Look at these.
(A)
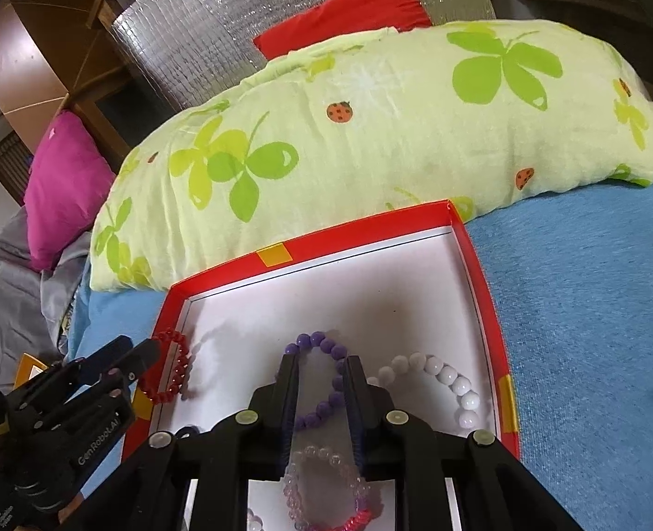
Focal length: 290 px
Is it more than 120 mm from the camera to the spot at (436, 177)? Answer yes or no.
Yes
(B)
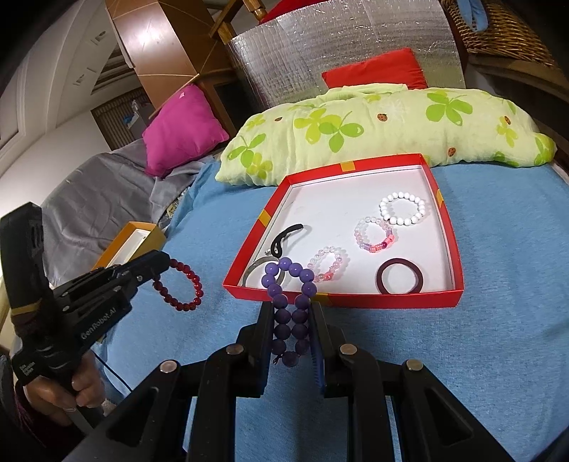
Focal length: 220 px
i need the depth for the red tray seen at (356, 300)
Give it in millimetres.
189 mm
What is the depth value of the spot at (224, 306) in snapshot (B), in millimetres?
277 mm
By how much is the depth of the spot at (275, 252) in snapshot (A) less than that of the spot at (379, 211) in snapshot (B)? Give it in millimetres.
57 mm
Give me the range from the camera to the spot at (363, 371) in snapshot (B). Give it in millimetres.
63 mm
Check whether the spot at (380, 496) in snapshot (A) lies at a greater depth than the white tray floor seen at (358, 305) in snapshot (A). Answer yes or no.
No
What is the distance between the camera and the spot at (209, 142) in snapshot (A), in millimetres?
239 mm
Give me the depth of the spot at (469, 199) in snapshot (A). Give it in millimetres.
179 mm
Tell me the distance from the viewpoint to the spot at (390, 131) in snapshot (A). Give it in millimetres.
178 mm
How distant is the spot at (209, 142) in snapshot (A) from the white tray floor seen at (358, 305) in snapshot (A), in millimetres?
204 mm
